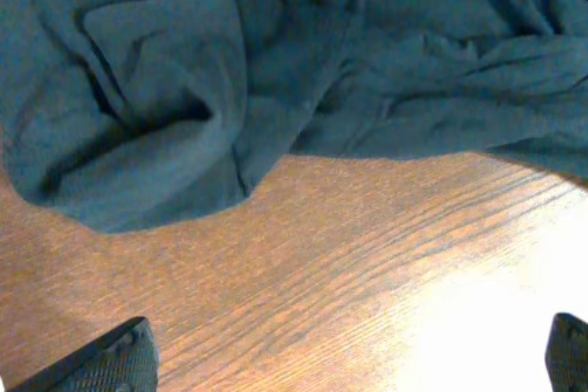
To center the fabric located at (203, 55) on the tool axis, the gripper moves 8.6 centimetres to the left and 2.6 centimetres up.
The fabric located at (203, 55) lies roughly 20.7 centimetres from the fingertips.
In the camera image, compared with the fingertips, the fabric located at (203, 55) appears higher.
